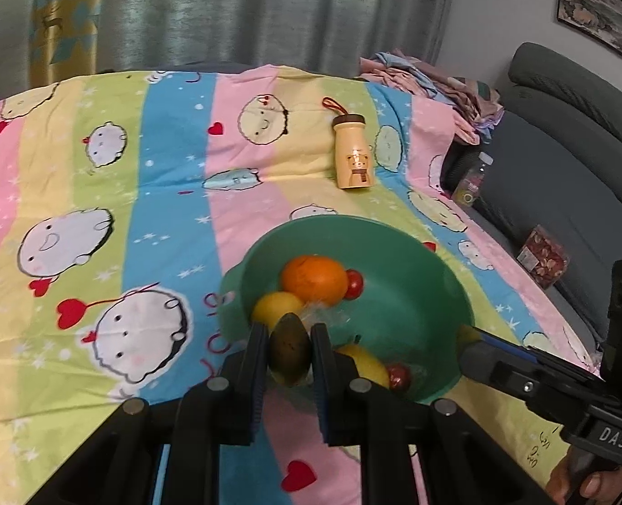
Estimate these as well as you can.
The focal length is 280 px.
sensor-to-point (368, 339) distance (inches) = 10.8
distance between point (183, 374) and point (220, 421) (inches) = 6.8
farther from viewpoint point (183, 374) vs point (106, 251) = point (106, 251)
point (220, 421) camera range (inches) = 2.5
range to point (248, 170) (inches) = 19.2
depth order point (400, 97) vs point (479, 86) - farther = point (479, 86)
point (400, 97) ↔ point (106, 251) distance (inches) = 26.4
